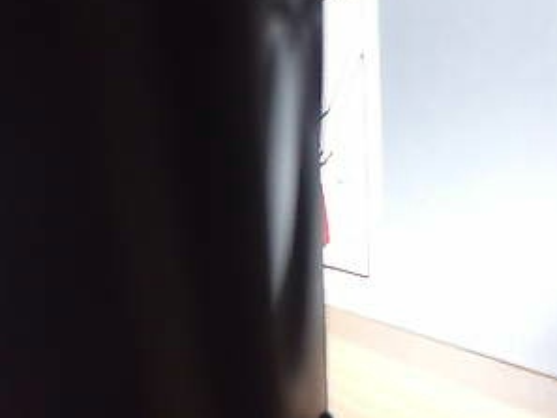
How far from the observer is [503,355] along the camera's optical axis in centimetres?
17.2

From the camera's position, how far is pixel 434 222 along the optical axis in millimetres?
191

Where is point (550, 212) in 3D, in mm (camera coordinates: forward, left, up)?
(156, -50, -1)

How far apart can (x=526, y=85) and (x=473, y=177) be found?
1.00 inches

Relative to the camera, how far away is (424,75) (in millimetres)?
191

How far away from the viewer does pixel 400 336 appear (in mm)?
248

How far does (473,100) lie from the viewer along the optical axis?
6.88 inches

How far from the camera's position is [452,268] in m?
0.186

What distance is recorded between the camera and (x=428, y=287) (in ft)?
0.642

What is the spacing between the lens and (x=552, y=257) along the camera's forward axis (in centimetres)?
15.6

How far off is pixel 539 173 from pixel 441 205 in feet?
0.111

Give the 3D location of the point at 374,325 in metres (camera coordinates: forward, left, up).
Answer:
(0.261, -0.029, -0.035)

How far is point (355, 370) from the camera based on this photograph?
10.81 inches

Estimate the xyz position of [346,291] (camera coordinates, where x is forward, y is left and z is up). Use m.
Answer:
(0.233, -0.018, -0.022)

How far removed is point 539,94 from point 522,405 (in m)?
0.079
